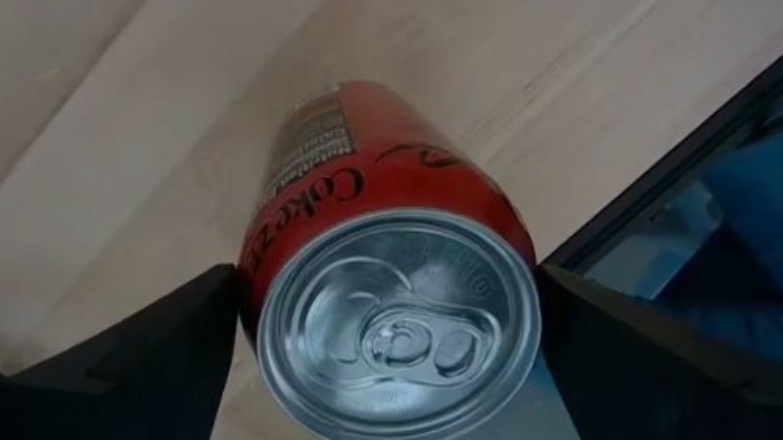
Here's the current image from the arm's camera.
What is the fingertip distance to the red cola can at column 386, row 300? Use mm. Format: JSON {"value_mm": 16}
